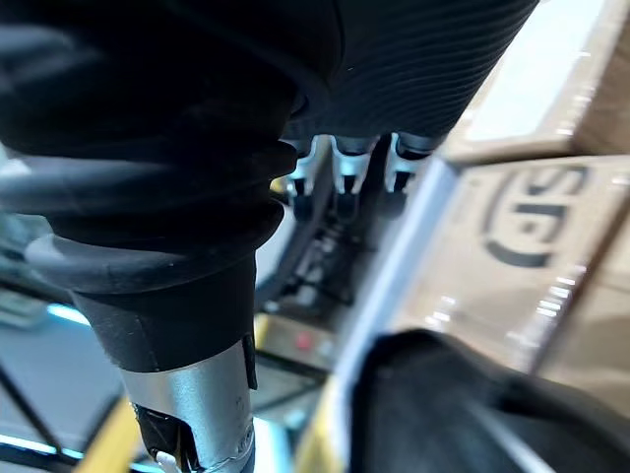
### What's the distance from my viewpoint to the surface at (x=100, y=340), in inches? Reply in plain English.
The distance between the lens and the surface at (x=100, y=340) is 2.5 inches.

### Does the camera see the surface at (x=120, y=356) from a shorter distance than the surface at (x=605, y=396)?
Yes

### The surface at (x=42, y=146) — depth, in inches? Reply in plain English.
The depth at the surface at (x=42, y=146) is 1.7 inches.

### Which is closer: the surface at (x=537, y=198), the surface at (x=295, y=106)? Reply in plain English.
Comparing the surface at (x=537, y=198) and the surface at (x=295, y=106), the smaller distance from the camera belongs to the surface at (x=295, y=106).

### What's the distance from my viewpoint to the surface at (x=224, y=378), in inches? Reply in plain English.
The distance between the lens and the surface at (x=224, y=378) is 2.8 inches.

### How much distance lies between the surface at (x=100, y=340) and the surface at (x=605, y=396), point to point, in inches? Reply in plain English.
A string stretched from the surface at (x=100, y=340) to the surface at (x=605, y=396) would measure 5.5 inches.

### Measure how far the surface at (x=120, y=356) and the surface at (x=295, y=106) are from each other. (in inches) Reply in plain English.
The surface at (x=295, y=106) lies at a distance from the surface at (x=120, y=356) of about 2.6 inches.

